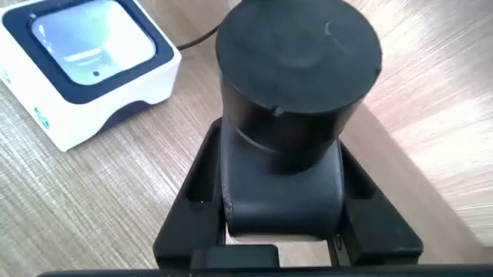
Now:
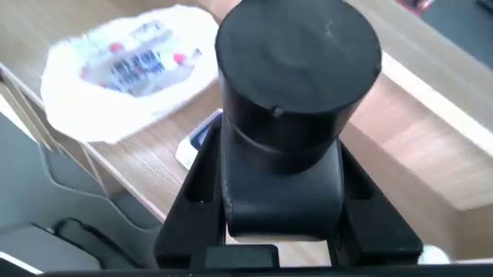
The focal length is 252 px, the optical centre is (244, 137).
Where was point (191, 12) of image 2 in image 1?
out of view
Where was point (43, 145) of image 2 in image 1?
out of view
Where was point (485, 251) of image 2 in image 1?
out of view
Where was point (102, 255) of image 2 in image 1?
out of view
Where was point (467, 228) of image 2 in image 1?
out of view
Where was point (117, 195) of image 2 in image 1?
hidden
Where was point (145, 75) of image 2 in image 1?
out of view
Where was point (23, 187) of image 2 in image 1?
out of view
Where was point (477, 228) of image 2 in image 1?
out of view
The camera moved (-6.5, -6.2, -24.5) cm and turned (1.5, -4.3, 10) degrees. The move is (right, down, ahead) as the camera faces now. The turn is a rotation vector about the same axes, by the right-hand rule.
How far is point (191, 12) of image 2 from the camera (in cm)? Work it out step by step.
Same point in image 1: out of view, so can't triangulate
Depth ≈ 52.0 cm
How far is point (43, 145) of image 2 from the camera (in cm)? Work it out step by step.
Same point in image 1: out of view, so can't triangulate
Depth ≈ 101.3 cm
